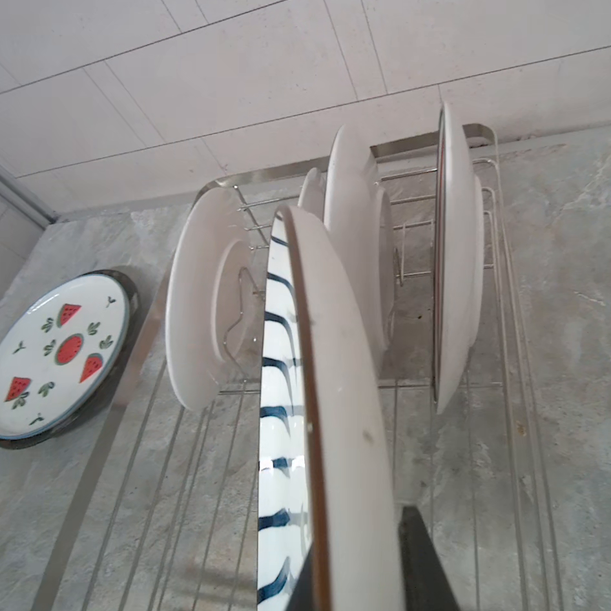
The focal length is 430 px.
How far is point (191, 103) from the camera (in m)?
0.573
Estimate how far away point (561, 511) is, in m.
0.306
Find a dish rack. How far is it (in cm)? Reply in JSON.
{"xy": [152, 568], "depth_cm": 38.2}
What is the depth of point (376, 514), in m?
0.068
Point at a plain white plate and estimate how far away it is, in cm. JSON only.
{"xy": [212, 303], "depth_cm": 33.2}
